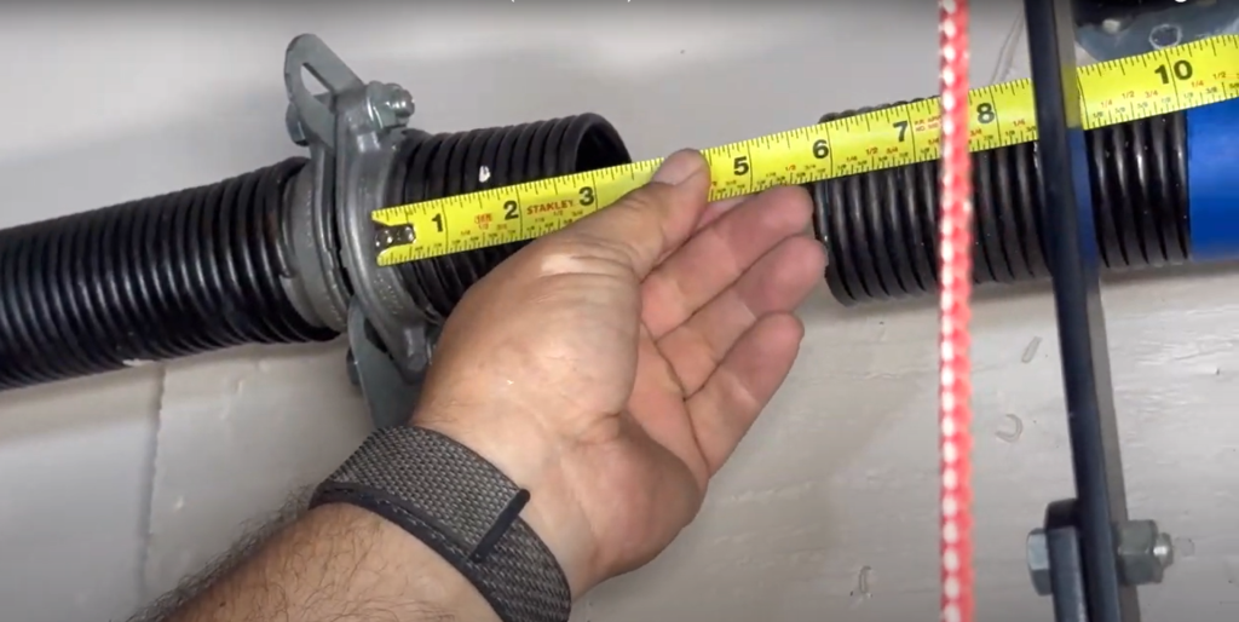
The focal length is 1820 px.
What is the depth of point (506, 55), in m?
0.721
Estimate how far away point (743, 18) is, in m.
0.688
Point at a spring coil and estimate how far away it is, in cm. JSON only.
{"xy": [1007, 213], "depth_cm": 57.0}
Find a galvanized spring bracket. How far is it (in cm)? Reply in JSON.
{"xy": [347, 224], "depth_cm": 59.7}
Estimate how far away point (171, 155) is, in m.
0.759
